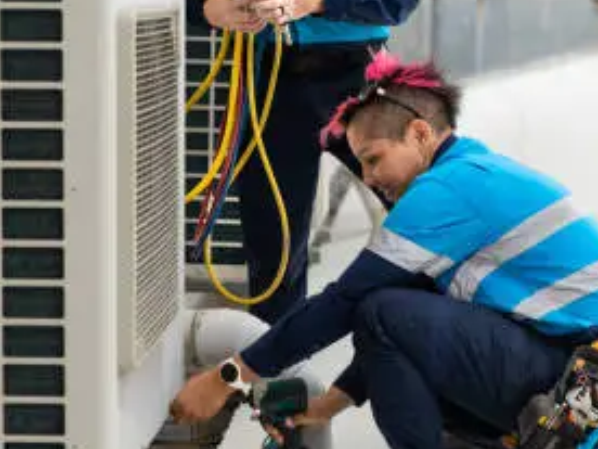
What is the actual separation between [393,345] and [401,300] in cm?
9

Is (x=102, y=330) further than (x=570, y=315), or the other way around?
(x=570, y=315)

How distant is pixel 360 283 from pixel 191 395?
14.7 inches

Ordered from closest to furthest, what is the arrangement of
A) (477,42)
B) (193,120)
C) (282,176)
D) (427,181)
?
(427,181)
(282,176)
(193,120)
(477,42)

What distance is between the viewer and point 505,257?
3.79 metres

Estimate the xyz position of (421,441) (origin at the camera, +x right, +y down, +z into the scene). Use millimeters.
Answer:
(230, 406, 3723)

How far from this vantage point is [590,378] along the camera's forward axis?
3684mm

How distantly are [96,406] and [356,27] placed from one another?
4.67 feet

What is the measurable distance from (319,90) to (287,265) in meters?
0.40

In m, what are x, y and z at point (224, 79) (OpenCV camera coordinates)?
(-0.21, -0.41, 5.58)

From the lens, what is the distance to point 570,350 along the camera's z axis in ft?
12.5

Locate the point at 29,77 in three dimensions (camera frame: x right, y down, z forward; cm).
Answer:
(-43, -23, 314)

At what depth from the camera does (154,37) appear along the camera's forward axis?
3451 mm

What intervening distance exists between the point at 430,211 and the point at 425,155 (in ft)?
0.56

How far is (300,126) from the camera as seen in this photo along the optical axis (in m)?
4.41

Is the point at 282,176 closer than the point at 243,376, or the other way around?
the point at 243,376

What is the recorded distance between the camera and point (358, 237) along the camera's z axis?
8.51 meters

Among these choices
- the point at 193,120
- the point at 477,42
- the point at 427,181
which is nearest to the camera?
the point at 427,181

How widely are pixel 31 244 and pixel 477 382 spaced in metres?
0.99

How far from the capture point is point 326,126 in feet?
14.2

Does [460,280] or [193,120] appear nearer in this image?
[460,280]

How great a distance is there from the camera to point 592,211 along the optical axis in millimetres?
8815

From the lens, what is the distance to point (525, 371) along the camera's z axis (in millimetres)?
3752
